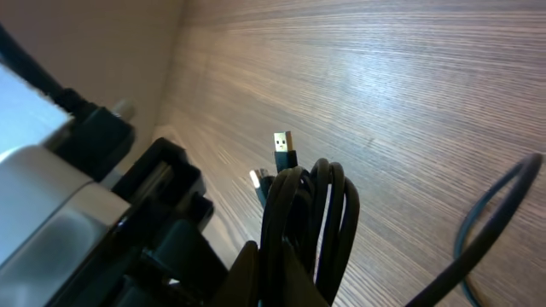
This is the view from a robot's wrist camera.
From where this photo was taken, how far away is the surface at (337, 94)? A rough figure will do.
0.36 m

Is the distance from the camera to the surface at (540, 173) greater than the distance to the surface at (333, 227)?
Yes

quick q: the surface at (304, 91) under 0.72 m from the cam?
Yes

How far off is the surface at (148, 180) from whoever took this picture? A rough figure will do.
0.12 m

Compute the norm of the vector from the surface at (540, 173) to the surface at (502, 13). A rough figure will do.
0.14 m

How much distance separates the camera from the surface at (502, 13)? A rough figure will do.
0.23 m

Please tell me the depth of the surface at (129, 249) as seen from the camera. A rough figure will do.
0.10 m

